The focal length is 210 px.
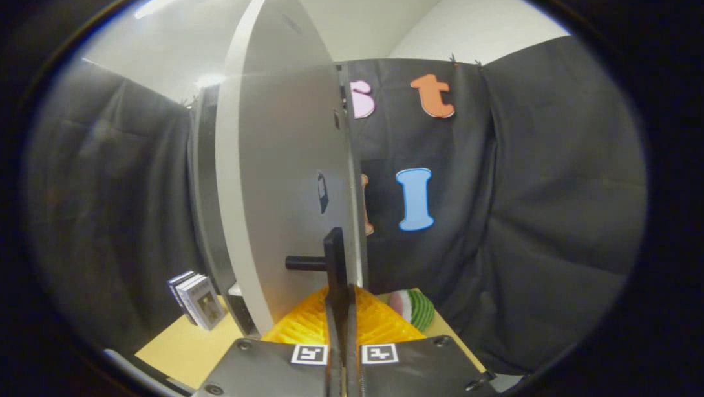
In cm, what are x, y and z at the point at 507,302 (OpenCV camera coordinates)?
(78.6, 58.1, 71.5)

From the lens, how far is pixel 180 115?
85.5 cm

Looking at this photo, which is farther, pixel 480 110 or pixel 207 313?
pixel 480 110

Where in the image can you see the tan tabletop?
[184,350]

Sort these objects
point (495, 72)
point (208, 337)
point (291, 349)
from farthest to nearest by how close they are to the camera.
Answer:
point (495, 72)
point (208, 337)
point (291, 349)

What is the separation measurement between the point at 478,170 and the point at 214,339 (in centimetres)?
141.5

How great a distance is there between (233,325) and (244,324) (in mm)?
291

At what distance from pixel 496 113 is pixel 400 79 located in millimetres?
524

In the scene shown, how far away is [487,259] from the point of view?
903 millimetres

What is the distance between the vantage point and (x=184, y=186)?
34.88 inches

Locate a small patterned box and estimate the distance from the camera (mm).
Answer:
(199,298), 570 mm

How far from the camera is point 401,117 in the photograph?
2.869 feet

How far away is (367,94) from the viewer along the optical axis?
0.875m

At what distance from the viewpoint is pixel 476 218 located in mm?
912

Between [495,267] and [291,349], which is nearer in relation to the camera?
[291,349]

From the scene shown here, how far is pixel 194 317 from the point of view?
1.765 ft

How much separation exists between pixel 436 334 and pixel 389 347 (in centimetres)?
76.1

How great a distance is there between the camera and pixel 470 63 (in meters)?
0.819

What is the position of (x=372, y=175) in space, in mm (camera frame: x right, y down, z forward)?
(87, -116, 911)
